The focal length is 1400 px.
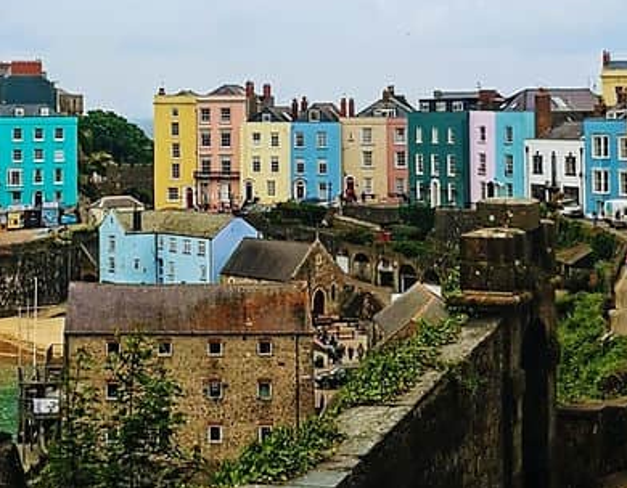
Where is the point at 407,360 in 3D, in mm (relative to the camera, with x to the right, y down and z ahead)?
(882, 1096, 13528)

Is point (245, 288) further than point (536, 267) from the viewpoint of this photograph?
Yes

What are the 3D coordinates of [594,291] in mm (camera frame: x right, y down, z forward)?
(8780, 1452, 45112)

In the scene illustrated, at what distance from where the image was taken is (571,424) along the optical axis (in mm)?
19255

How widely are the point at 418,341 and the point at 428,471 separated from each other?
169cm

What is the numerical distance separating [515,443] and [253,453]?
5.29 metres

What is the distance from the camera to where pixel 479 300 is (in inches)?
601

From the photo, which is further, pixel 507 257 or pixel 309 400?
pixel 309 400

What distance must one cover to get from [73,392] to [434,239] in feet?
217

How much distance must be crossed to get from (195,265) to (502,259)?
57.5 meters

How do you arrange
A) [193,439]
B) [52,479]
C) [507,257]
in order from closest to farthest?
[52,479], [507,257], [193,439]

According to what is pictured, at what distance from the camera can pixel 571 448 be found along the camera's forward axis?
62.8 feet

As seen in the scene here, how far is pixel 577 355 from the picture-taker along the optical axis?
98.5 feet

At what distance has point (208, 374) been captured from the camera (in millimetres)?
42377

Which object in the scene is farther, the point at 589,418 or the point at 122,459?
the point at 589,418

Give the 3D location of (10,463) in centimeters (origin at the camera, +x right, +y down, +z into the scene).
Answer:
(-151, 109, 700)

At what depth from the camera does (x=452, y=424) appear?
535 inches

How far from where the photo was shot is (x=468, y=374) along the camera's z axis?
13.8 m

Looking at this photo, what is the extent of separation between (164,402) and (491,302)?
495cm

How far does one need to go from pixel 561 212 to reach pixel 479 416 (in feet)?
218

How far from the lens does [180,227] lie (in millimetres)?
74655

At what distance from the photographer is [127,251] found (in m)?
78.0

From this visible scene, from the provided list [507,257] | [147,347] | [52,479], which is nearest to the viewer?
[52,479]
